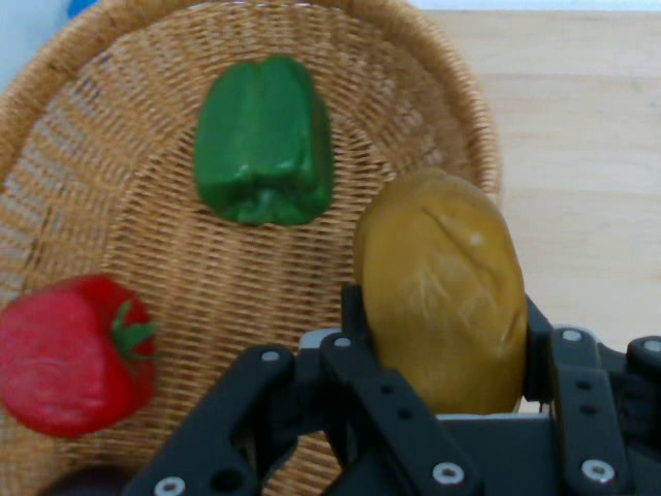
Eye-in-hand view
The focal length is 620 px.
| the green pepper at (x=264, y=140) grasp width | 0.07m |
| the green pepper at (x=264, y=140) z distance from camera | 0.31m |
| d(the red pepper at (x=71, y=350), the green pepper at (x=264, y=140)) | 0.13m |
